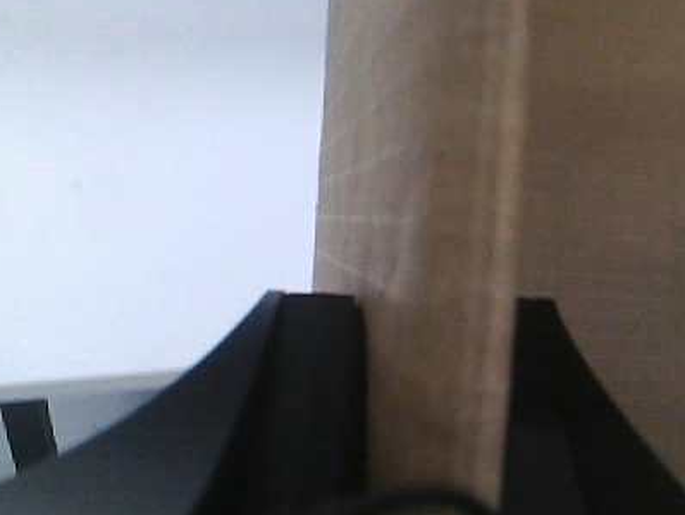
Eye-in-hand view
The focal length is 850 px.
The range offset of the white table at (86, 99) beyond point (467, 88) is 50.5 cm.
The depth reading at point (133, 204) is 54.9 cm.
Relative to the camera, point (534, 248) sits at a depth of 32.5 cm.
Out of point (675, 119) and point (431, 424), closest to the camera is point (431, 424).
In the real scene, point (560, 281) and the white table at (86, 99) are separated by 37.6 cm, point to point.
